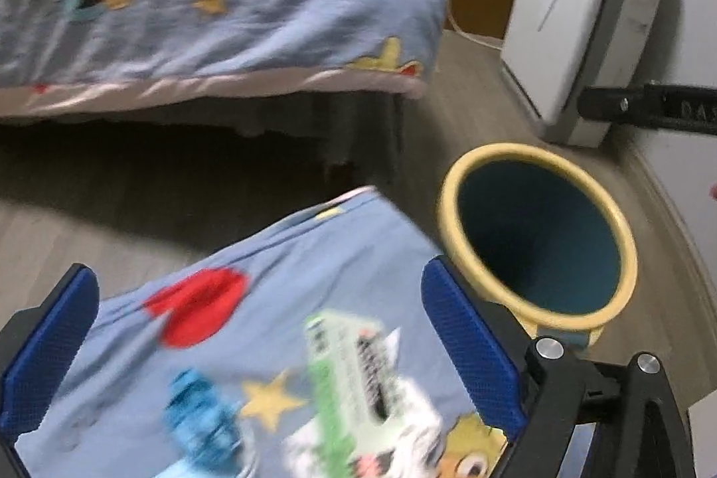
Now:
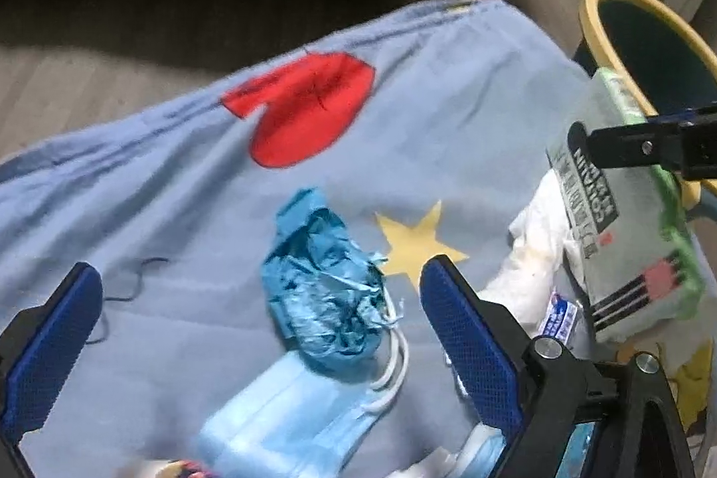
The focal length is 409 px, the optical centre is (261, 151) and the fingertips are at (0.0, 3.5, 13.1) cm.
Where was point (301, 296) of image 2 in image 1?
[183, 427]
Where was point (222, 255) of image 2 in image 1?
[145, 402]
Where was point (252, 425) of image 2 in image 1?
out of view
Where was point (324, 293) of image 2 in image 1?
[195, 426]
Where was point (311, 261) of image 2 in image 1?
[189, 409]
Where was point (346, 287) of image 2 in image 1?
[207, 424]
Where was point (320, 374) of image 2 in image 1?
[199, 469]
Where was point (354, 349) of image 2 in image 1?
[212, 458]
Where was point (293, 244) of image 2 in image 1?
[180, 399]
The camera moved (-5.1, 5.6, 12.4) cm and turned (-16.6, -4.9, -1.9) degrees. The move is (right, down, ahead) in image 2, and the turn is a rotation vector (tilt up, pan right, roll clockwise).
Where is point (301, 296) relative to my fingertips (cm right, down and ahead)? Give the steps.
Same point in image 1: (183, 427)
Lens distortion: too large to triangulate
Depth ≈ 14.4 cm
Right of the camera ≈ 1.5 cm
Down from the camera ≈ 5.3 cm
From the fingertips = (right, down, depth) - fingertips = (1.5, 5.3, 14.4) - (0.0, 3.5, 13.1) = (1.5, 1.8, 1.3) cm
Between the fingers? no
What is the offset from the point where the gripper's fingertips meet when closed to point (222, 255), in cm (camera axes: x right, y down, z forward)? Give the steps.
Same point in image 1: (145, 402)
Lens distortion: too large to triangulate
Depth ≈ 18.7 cm
Right of the camera ≈ -1.9 cm
Down from the camera ≈ 4.9 cm
From the fingertips = (right, down, depth) - fingertips = (-1.9, 4.9, 18.7) - (0.0, 3.5, 13.1) = (-1.9, 1.4, 5.6) cm
Between the fingers? no
